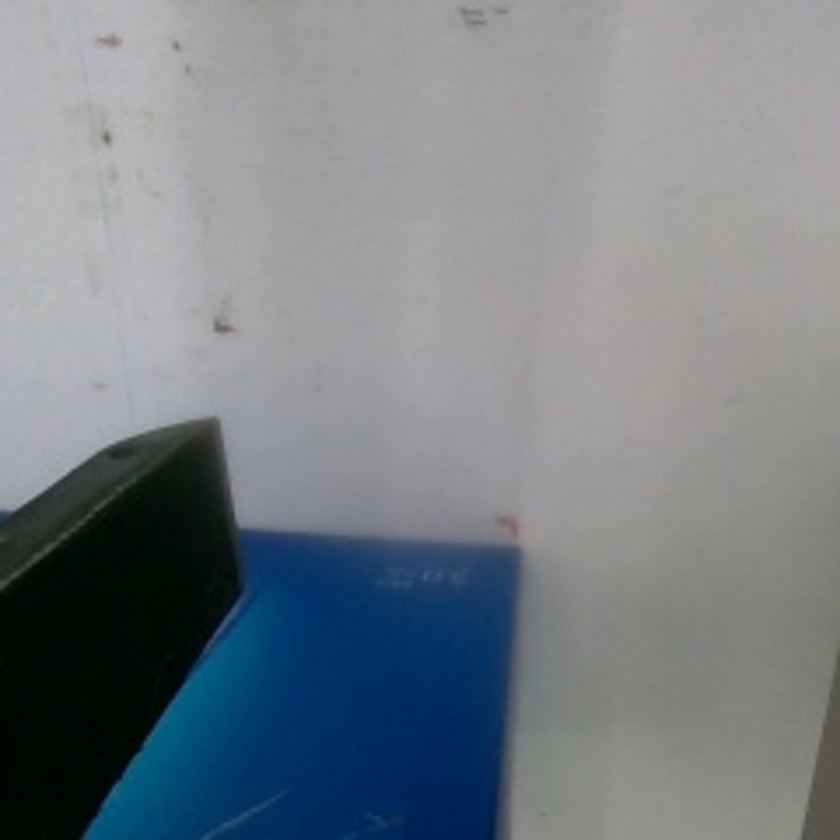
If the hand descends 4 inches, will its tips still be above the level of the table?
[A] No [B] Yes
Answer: B
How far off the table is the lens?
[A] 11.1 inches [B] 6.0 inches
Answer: A
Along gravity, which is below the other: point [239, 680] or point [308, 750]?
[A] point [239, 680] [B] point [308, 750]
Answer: A
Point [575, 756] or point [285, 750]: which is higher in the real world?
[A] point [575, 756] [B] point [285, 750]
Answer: B
